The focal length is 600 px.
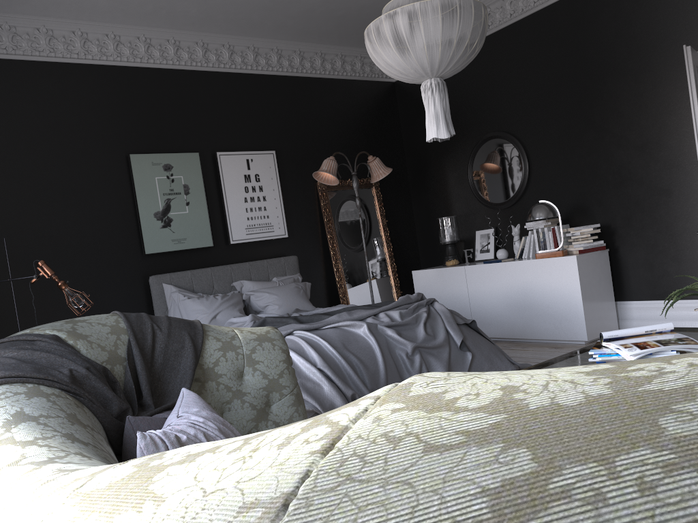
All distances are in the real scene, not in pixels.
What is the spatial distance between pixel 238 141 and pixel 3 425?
6.10 metres

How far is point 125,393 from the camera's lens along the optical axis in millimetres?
2068

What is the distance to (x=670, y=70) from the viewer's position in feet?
18.1

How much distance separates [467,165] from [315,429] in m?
7.56

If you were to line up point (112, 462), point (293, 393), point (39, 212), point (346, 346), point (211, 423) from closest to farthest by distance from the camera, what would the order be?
point (112, 462) → point (211, 423) → point (293, 393) → point (346, 346) → point (39, 212)

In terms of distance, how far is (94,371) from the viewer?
187 cm

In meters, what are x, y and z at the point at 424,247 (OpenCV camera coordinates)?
(1.06, -0.37, 8.49)

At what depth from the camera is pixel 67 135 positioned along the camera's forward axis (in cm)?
599

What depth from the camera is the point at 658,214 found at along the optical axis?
19.0ft

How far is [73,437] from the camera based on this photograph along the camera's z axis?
1.29m

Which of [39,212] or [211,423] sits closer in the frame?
[211,423]

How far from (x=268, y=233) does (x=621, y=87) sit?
13.3ft

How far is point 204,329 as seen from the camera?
2548 mm

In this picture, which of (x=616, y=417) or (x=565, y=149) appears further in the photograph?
(x=565, y=149)

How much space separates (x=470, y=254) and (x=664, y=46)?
304 centimetres

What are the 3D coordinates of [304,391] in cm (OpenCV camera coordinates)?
(-30, 79, 404)

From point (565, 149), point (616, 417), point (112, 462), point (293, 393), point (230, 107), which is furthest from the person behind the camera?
point (230, 107)

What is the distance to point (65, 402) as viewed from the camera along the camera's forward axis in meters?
1.56

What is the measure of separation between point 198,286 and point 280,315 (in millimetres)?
1291

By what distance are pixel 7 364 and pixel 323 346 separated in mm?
2892

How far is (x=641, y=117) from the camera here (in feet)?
19.0

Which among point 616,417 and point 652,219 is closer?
point 616,417

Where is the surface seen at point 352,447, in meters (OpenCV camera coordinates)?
(0.00, 0.10, 0.33)
